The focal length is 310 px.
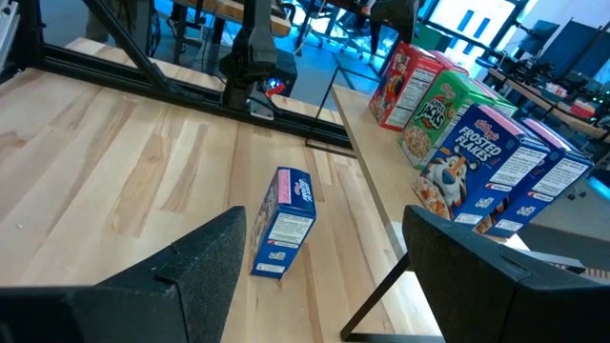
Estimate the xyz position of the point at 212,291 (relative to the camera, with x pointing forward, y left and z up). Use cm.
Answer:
(7.5, 2.2, -3.0)

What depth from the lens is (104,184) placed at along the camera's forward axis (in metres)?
0.406

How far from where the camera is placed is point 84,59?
0.589 metres

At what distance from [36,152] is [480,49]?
199.61 inches

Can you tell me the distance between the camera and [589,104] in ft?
8.940

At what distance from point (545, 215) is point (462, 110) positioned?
334.7cm

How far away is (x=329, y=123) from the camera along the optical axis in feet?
2.467

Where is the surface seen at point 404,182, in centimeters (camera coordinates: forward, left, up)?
(39.0, -12.9, -1.7)

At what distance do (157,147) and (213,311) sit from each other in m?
0.480

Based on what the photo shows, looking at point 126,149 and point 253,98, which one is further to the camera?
point 253,98

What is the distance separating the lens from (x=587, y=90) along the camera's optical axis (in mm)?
2955

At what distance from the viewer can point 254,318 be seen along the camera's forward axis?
339 mm

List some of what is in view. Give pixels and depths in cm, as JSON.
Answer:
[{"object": "blue box", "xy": [284, 221], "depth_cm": 32.3}]

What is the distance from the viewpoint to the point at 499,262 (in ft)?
0.216

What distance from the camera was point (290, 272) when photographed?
15.90 inches

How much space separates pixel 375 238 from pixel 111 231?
14.94 inches

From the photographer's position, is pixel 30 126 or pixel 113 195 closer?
pixel 113 195

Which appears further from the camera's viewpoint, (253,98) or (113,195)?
(253,98)
